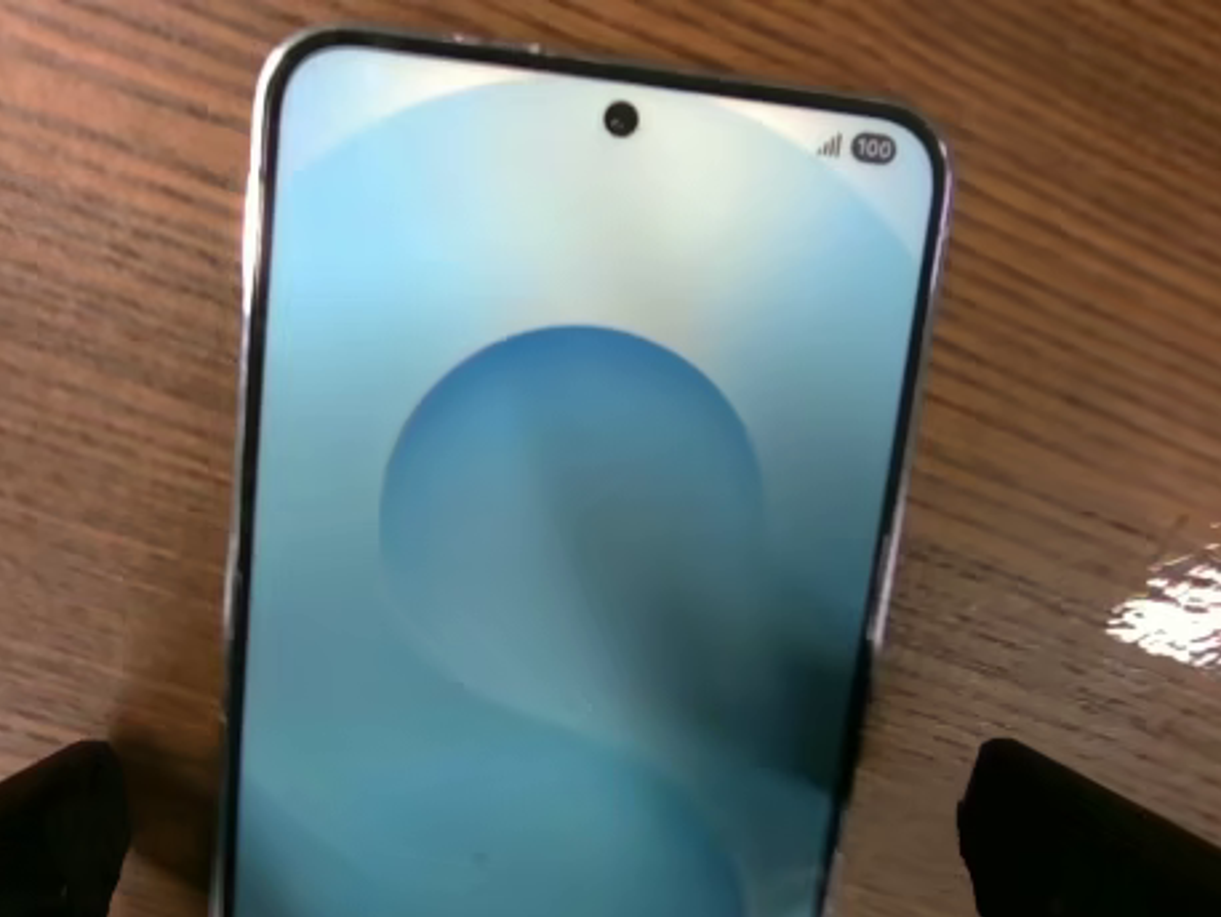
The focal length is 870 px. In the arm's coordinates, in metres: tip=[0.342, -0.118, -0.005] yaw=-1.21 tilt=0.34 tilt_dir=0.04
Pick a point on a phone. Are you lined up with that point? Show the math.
Phone: pixel (593, 257)
Where the gripper would land: (536, 759)
Gap right in the picture ≈ 0.007 m
Gap up in the picture ≈ 0.058 m
Picture right, in the arm's axes = (cos(yaw), sin(yaw)) = (cos(-1.21), sin(-1.21)) = (0.353, -0.936)
Picture up, in the arm's axes = (-sin(yaw), cos(yaw)) = (0.936, 0.353)
Move = gap right × picture right + gap up × picture up = 0.007 × (0.353, -0.936) + 0.058 × (0.936, 0.353) = (0.057, 0.014) m
Goal = tip + move = (0.342, -0.118) + (0.057, 0.014) = (0.399, -0.104) m
Length of the move = √(0.057² + 0.014²) = 0.059 m
Lined up (within 0.02 m)? 0.059 ≥ 0.02, so no
